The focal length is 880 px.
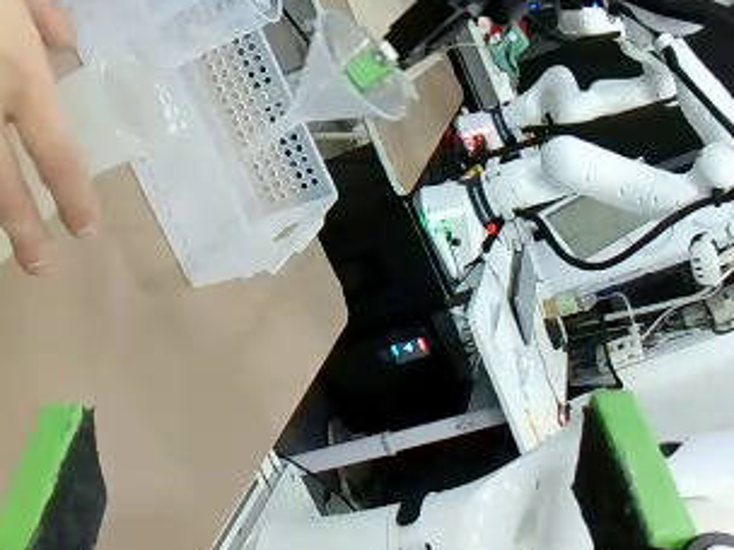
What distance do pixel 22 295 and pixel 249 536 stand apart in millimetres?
455

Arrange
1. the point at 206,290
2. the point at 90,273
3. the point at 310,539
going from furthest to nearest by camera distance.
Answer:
the point at 310,539 → the point at 206,290 → the point at 90,273

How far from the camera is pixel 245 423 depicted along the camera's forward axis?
0.693 m

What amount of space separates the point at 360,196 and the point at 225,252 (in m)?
1.401

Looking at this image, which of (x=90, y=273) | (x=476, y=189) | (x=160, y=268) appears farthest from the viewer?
(x=476, y=189)

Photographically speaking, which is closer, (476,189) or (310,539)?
(310,539)

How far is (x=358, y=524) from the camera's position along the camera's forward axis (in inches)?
33.51

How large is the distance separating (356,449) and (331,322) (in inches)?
51.08

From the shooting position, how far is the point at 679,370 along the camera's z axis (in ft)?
14.422

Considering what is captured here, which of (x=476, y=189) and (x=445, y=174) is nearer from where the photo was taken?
(x=476, y=189)

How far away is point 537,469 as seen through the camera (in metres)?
0.826

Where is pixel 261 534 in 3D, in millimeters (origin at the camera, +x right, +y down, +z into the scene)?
(-107, 270, 876)

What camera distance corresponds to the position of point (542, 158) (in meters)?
1.796

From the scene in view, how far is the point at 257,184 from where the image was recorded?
84.1 cm

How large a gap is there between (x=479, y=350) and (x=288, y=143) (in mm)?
1116

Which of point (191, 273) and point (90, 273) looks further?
point (191, 273)

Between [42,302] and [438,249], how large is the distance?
56.39 inches

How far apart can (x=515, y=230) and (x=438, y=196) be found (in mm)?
516

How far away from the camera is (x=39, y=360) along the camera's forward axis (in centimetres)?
49.5

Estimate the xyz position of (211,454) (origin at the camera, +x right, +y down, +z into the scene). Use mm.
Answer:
(-114, 135, 633)

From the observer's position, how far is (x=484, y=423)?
204.3cm

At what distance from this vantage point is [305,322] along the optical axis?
85.8 cm

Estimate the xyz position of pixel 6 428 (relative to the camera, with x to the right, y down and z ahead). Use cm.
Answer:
(-19.7, 8.8, 44.9)
